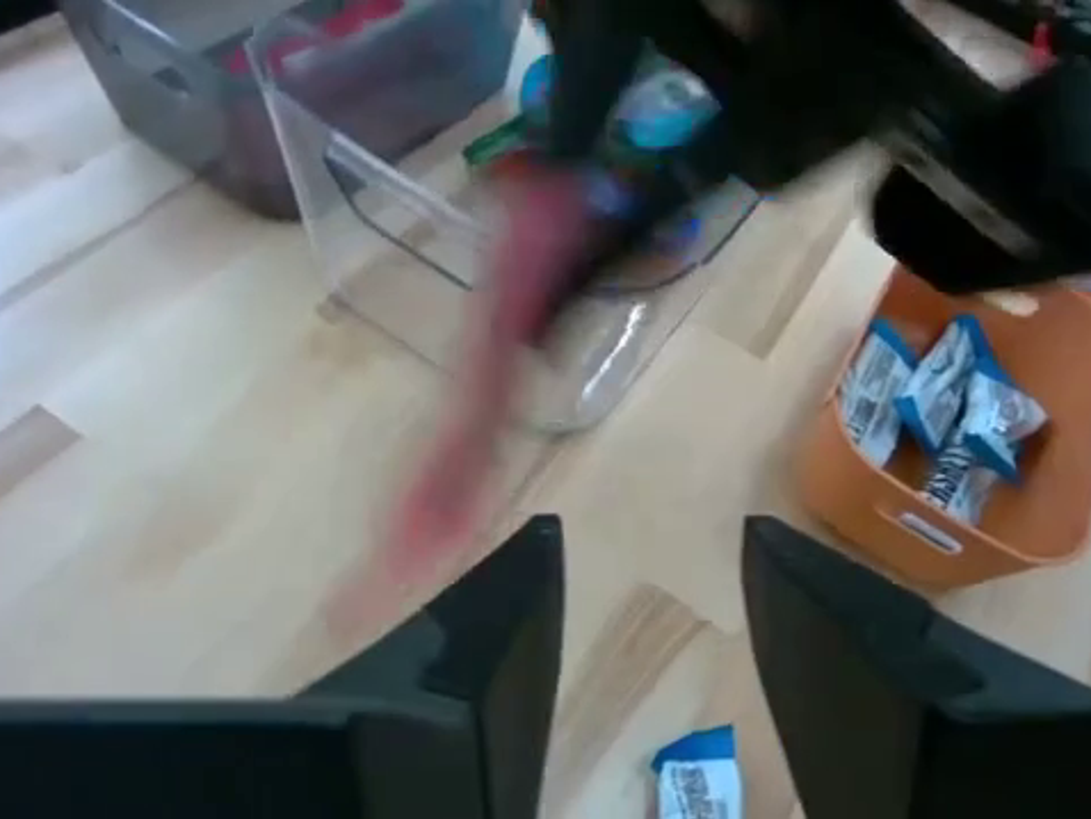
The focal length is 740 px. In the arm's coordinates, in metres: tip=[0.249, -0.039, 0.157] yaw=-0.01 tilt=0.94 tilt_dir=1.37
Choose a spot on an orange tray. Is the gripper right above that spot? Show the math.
Orange tray: pixel (1055, 345)
Spot straight below the gripper: (497, 734)
Offset right in the image ≈ 0.244 m
Offset up in the image ≈ 0.168 m
Image right, in the arm's axes = (cos(yaw), sin(yaw)) = (cos(-0.01), sin(-0.01)) = (1.000, -0.010)
Image up, in the arm's axes = (-sin(yaw), cos(yaw)) = (0.010, 1.000)
Move = offset right * image right + offset up * image up = 0.244 * (1.000, -0.010) + 0.168 * (0.010, 1.000) = (0.246, 0.166) m
Target = tip + move = (0.249, -0.039) + (0.246, 0.166) = (0.495, 0.127) m
Distance to move = sqrt(0.246^2 + 0.166^2) = 0.297 m
Lined up (within 0.02 m)? 0.297 >= 0.02, so no
